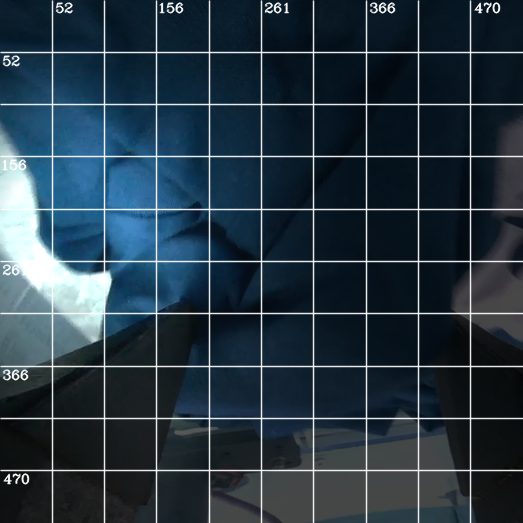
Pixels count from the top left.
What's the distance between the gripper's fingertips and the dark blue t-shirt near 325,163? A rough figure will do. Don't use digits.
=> Six centimetres.
